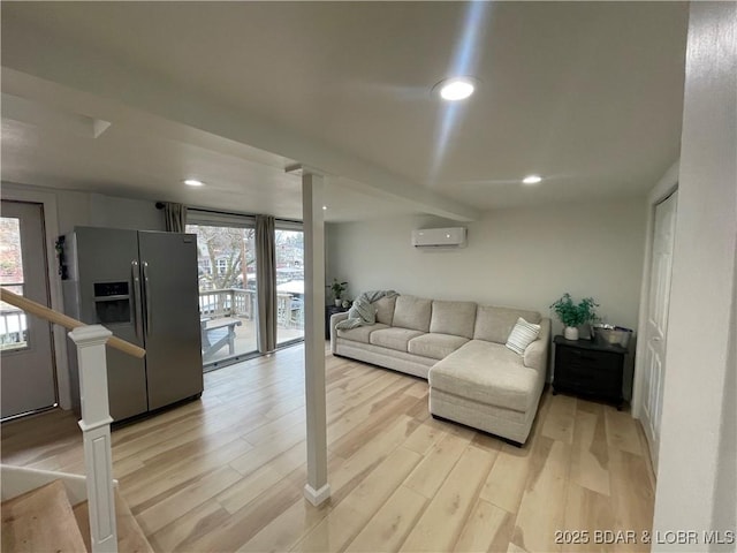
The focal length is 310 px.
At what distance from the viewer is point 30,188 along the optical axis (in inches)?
110

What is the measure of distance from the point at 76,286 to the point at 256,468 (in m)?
2.16

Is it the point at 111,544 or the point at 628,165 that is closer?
the point at 111,544

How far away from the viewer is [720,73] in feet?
1.48

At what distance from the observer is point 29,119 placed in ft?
4.65

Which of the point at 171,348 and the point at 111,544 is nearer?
the point at 111,544

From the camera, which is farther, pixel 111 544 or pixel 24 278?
pixel 24 278

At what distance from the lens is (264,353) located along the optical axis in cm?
474

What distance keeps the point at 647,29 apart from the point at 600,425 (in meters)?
3.14

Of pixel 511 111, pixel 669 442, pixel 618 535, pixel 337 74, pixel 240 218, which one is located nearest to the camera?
pixel 669 442

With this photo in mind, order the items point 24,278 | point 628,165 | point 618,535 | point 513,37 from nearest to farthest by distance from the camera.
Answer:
point 513,37
point 618,535
point 628,165
point 24,278

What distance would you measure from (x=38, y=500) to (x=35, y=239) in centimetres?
254

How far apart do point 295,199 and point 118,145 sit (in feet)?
5.97

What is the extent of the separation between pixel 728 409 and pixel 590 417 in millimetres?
3262

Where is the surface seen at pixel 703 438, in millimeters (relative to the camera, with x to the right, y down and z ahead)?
(479, 232, 442)

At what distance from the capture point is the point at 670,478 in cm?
52

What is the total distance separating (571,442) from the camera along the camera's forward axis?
2.58 meters

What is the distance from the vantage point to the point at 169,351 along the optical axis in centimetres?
312

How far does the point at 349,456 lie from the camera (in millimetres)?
2424

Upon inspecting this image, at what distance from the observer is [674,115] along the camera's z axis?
1.37m

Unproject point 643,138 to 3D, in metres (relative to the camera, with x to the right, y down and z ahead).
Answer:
(1.47, -0.73, 1.65)

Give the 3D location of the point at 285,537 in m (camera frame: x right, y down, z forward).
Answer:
(-0.47, 1.46, 1.73)

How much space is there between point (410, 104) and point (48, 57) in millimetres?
1203
